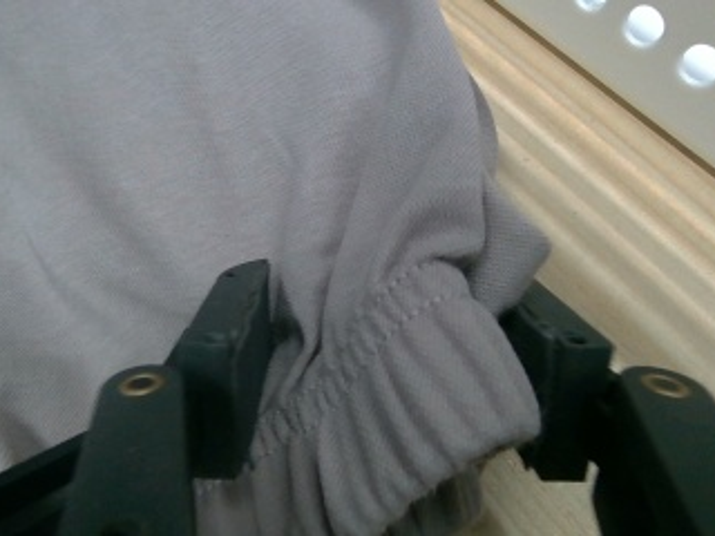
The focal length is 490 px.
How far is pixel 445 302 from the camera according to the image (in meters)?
0.08

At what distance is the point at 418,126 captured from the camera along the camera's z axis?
96 millimetres

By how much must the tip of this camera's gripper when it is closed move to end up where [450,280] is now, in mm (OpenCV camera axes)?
(13, -4, -31)

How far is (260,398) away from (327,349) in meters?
0.01

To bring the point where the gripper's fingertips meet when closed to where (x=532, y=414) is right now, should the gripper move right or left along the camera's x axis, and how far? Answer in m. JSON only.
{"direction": "right", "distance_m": 0.023}

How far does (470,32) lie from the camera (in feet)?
0.47

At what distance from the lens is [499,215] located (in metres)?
0.09

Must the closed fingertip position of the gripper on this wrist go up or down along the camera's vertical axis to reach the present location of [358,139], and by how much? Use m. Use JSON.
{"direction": "up", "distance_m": 0.035}

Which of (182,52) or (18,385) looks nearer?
(18,385)

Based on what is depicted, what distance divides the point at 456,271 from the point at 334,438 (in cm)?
3.4

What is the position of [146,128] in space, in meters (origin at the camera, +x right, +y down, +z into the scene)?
(-0.055, -0.036, 0.122)

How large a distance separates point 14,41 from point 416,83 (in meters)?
0.13

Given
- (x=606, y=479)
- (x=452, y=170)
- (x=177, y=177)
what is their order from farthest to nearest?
(x=177, y=177), (x=452, y=170), (x=606, y=479)

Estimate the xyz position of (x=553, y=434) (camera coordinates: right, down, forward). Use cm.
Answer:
(2.9, 2.5, 7.3)

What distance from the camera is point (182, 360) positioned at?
0.07 metres

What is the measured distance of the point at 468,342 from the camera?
0.07 m

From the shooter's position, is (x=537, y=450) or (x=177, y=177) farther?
(x=177, y=177)

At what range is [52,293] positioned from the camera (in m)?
0.10

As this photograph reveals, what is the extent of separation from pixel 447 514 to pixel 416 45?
9.2 centimetres

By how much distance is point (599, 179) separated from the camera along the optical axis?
0.409ft

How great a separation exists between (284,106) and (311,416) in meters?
0.08

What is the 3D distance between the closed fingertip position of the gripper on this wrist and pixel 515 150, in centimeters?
5.6

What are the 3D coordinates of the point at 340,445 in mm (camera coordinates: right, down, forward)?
(-3, 27, 74)

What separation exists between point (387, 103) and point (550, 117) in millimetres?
52

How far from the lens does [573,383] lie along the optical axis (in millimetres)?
71

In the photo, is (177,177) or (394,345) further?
(177,177)

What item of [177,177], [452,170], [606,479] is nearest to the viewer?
[606,479]
